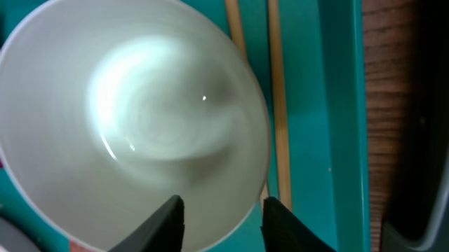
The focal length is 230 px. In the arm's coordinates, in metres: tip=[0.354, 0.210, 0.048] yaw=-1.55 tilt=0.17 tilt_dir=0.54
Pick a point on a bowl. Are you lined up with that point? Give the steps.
Bowl: pixel (134, 119)
Spot straight below the gripper: (227, 171)
Gap right in the image ≈ -0.056 m
Gap up in the image ≈ 0.025 m
Image right, in the arm's axes = (cos(yaw), sin(yaw)) = (cos(-1.55), sin(-1.55)) = (0.021, -1.000)
Image up, in the arm's axes = (-sin(yaw), cos(yaw)) = (1.000, 0.021)
Move = gap right × image right + gap up × image up = -0.056 × (0.021, -1.000) + 0.025 × (1.000, 0.021) = (0.024, 0.057) m
New position = tip + move = (0.354, 0.210) + (0.024, 0.057) = (0.378, 0.267) m
Distance to move = √(0.024² + 0.057²) = 0.062 m
Lined up (within 0.02 m)? 0.062 ≥ 0.02, so no
